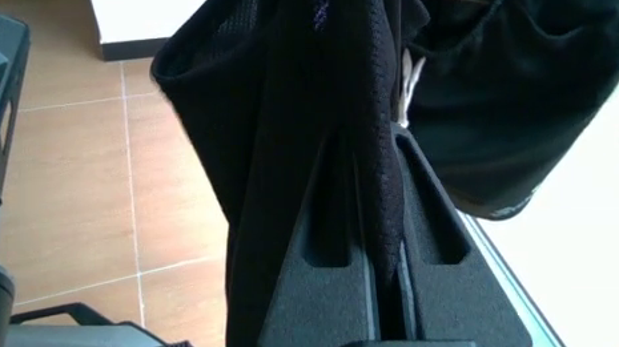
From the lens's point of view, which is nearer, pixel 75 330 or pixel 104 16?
pixel 75 330

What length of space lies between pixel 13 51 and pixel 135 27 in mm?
1446

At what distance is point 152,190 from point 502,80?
120.5 centimetres

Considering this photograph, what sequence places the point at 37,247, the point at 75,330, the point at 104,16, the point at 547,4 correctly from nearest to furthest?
the point at 547,4 → the point at 75,330 → the point at 37,247 → the point at 104,16

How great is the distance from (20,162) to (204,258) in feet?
2.36

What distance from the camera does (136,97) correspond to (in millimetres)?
1689

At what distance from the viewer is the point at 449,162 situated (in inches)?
21.14

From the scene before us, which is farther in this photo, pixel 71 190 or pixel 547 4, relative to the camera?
pixel 71 190

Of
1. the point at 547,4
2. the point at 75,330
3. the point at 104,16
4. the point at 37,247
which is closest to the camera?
the point at 547,4

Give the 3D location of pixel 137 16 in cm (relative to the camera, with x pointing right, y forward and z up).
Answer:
(-72.5, 180.7, 66.2)

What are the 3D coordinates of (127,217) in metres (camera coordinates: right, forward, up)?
(-0.558, 1.347, -0.133)

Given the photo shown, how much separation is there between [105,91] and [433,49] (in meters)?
1.56

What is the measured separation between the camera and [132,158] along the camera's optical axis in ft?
4.90

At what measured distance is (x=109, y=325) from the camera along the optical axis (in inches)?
36.73

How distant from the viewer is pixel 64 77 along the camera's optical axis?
1.73m

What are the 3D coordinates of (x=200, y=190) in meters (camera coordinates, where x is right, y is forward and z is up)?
(-0.359, 1.434, -0.056)

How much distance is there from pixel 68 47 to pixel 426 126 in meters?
1.84

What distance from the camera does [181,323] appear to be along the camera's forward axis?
1.15m

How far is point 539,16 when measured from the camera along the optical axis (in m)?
0.42

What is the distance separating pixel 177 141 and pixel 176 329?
26.68 inches

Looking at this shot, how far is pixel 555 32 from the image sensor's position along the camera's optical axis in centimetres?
42.1

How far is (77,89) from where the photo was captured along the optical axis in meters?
1.69
